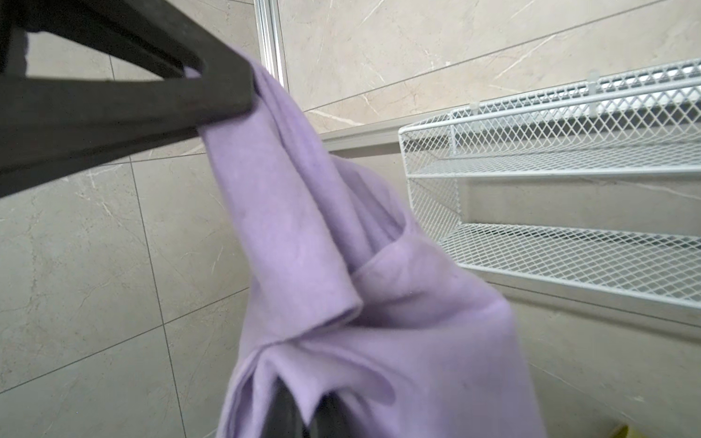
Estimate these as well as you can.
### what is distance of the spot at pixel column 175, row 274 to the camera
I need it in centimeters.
49.8

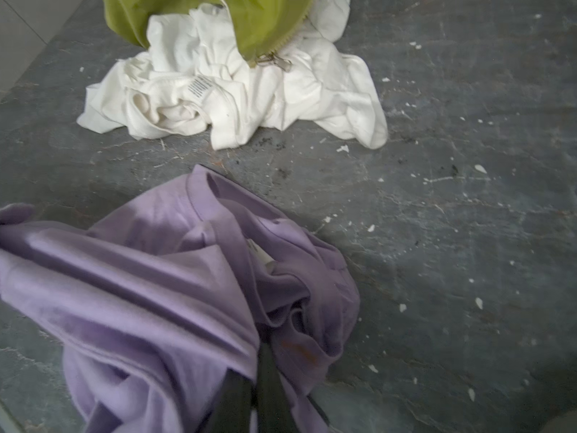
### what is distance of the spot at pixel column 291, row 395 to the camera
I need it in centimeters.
16.4

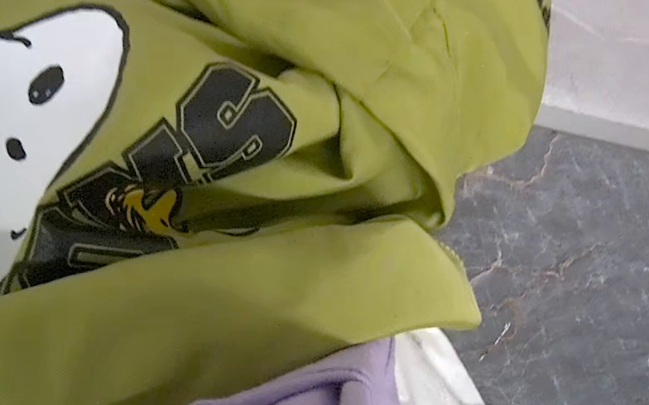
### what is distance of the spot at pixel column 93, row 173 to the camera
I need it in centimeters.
20.4

